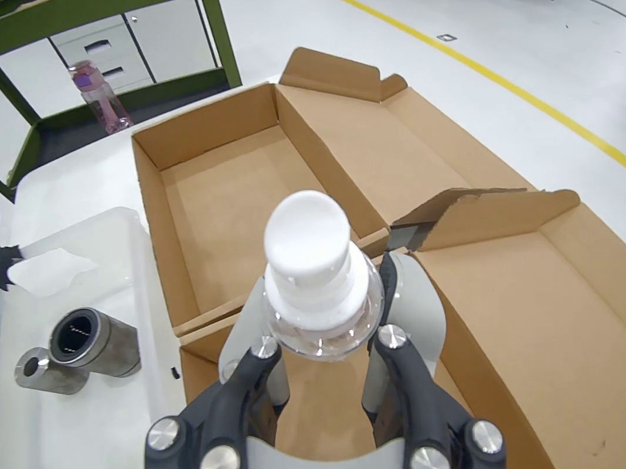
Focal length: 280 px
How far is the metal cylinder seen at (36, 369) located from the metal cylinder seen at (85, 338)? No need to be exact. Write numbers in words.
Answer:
Fifty-seven millimetres.
